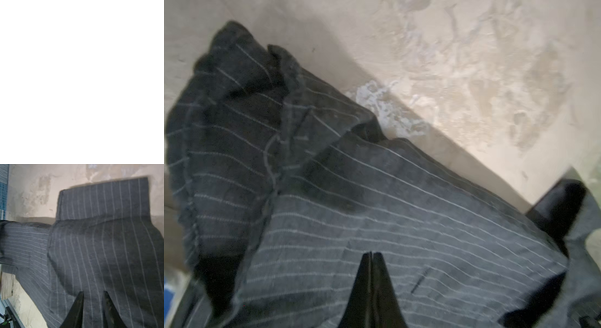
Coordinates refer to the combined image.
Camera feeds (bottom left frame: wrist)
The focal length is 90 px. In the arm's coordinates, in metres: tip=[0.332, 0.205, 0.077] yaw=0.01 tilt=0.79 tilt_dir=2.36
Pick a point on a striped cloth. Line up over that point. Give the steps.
Striped cloth: at (105, 242)
Going straight down, the gripper lands at: (105, 288)
Offset right in the picture: about 0.005 m
Offset up in the picture: about 0.055 m
Picture right, in the arm's axes = (cos(yaw), sin(yaw)) = (cos(0.01), sin(0.01)) = (1.000, 0.010)
Picture up, in the arm's axes = (-sin(yaw), cos(yaw)) = (-0.010, 1.000)
Move = offset right * picture right + offset up * picture up = 0.005 * (1.000, 0.010) + 0.055 * (-0.010, 1.000) = (0.004, 0.055) m
New position = tip + move = (0.332, 0.205) + (0.004, 0.055) = (0.336, 0.260) m
Distance to move = sqrt(0.004^2 + 0.055^2) = 0.055 m
Lined up already (within 0.02 m)? 0.055 >= 0.02, so no
